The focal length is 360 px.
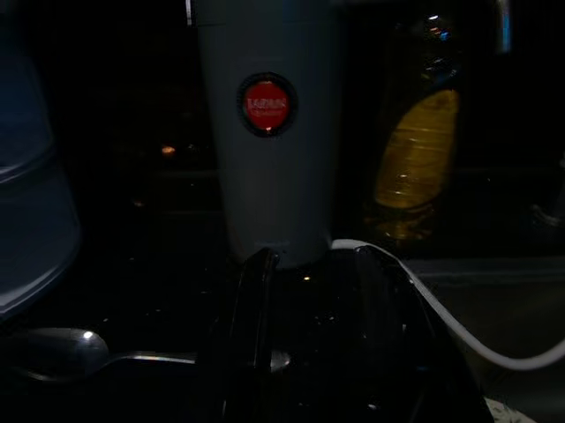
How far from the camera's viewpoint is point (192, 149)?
43.0cm

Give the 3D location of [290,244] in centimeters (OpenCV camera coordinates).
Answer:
(0.4, 2.9, 33.1)

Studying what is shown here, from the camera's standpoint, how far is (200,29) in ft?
0.87

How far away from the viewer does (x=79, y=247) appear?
0.35 metres

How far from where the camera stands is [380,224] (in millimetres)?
409

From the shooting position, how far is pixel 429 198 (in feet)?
1.31

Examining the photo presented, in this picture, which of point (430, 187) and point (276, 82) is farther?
point (430, 187)

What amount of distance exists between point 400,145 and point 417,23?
11.4 centimetres

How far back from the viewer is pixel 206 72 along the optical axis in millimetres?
280

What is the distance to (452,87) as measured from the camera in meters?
0.34

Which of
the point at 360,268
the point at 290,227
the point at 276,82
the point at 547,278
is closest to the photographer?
the point at 360,268

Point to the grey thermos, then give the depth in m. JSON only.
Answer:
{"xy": [266, 132], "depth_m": 0.272}

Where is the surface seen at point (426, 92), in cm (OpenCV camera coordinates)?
(13.6, -11.6, 34.1)

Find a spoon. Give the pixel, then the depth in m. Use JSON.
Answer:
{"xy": [53, 352], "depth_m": 0.249}

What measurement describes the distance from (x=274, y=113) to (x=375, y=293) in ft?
0.66

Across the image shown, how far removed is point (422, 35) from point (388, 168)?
131mm

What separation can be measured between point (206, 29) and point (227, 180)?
0.12 m

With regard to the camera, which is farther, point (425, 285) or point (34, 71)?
point (425, 285)

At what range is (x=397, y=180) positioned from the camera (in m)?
0.39
